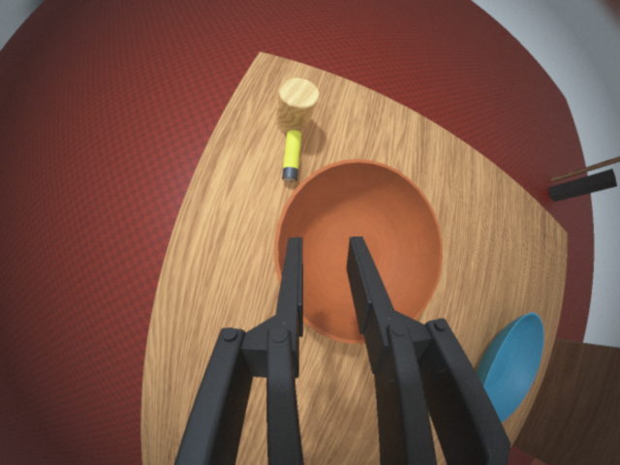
Q: checking depth order, the bowl located at column 385, row 230 or the cylinder located at column 295, row 105 nearer the camera? Tell me briefly.
A: The cylinder is nearer the lens.
Q: is the battery located at column 292, row 156 closer than 3.7in to the camera
A: no
Q: Next, the distance between the bowl located at column 385, row 230 and the surface at column 488, row 304. Use inches. Tell me briefly.
A: Looks like 8.2in.
Q: Determine whether the surface at column 545, row 252 is located at a distance greater than 6in from the camera.
A: yes
Q: How far back from the surface at column 456, row 335 is the surface at column 559, row 211 along the optical axis? Use inches. Tell me briefly.
A: 49.6in farther.
Q: At what distance from the camera does the surface at column 417, row 253 appear? Use inches. Tell me briefly.
A: Its depth is about 8.6in.
Q: Compute the depth of the surface at column 285, row 140 in camera coordinates. Use inches. Tell me briefly.
A: Approximately 9.0in.
